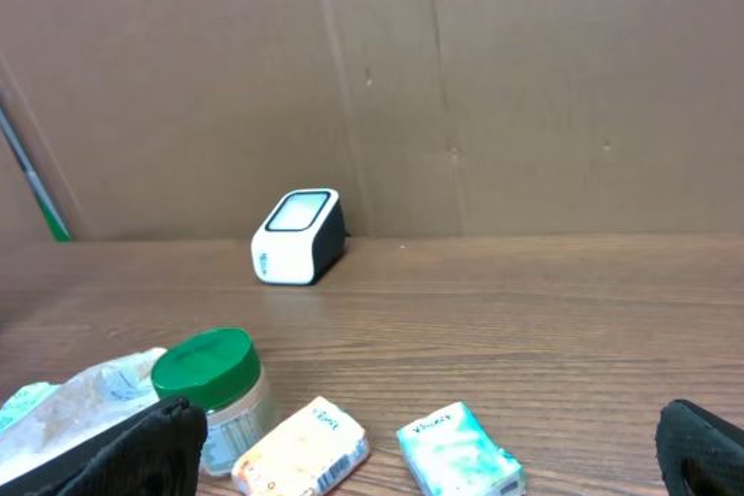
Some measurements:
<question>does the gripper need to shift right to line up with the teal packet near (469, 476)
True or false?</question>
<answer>True.</answer>
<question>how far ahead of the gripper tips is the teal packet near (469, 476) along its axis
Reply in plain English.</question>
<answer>That'd be 0.12 m.</answer>
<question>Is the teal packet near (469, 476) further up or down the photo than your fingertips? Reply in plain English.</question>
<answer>The teal packet near (469, 476) is further down in the photo.</answer>
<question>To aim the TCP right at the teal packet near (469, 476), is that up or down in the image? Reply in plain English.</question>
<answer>Down, in the image.</answer>
